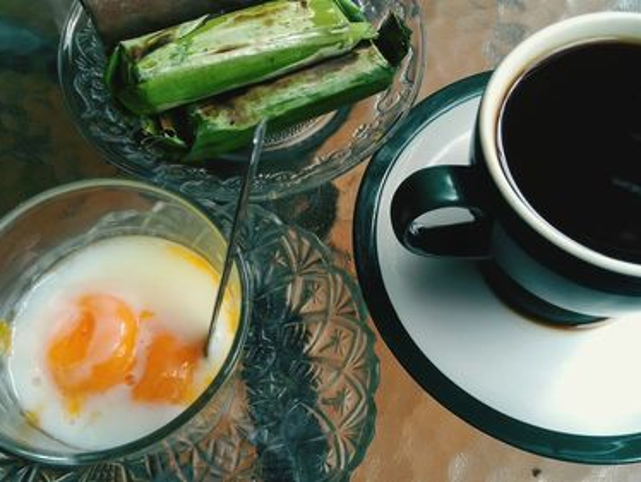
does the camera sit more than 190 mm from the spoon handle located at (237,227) Yes
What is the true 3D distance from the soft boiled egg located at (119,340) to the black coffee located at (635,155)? Estimated: 178 mm.
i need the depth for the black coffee Maybe 409 mm.
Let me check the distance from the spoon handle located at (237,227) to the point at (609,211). 114 mm or so.
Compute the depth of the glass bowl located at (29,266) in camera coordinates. Its depth is about 451 mm.
